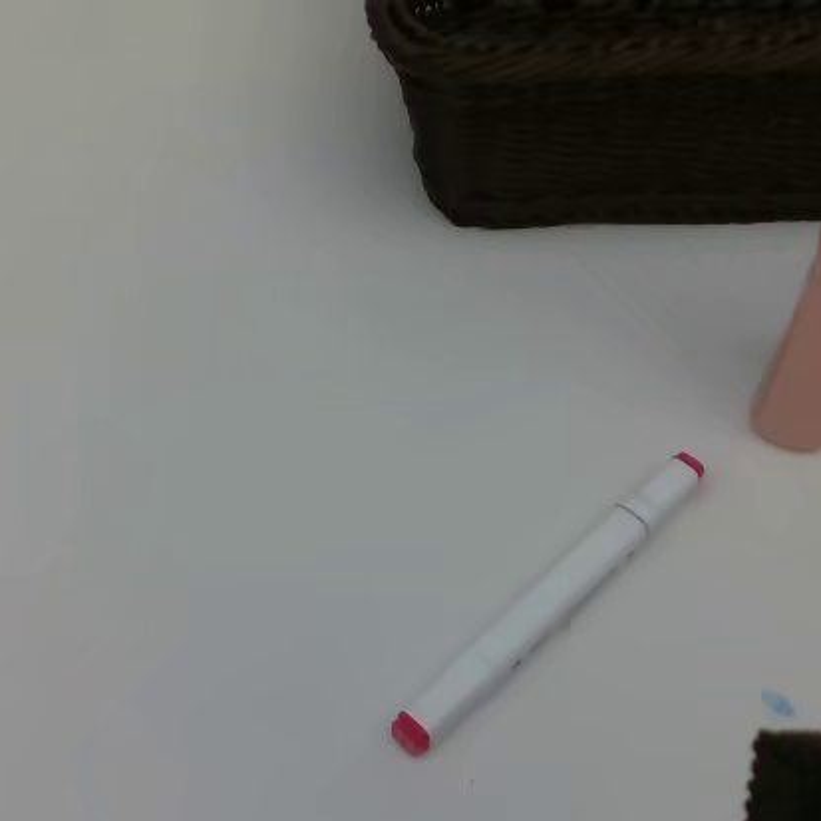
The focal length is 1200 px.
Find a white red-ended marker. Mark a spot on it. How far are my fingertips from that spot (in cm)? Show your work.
Where the fingertips would meet: pixel (360, 778), depth ≈ 12.4 cm
White red-ended marker: pixel (553, 603), depth ≈ 38.4 cm
Forward = object depth - fingertip depth = 38.4 - 12.4 = 26.0 cm
Right of the fingertips ≈ 6.9 cm
Down from the fingertips ≈ 0.8 cm
Total distance = √(forward² + right² + down²) = √(26.0² + 6.9² + 0.8²) = 26.9 cm
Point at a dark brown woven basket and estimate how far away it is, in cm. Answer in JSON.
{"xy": [635, 120], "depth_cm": 44.8}
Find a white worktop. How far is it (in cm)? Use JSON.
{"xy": [80, 398], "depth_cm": 46.2}
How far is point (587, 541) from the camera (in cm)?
40.0
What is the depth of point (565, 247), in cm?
50.4
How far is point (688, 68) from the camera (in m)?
0.415
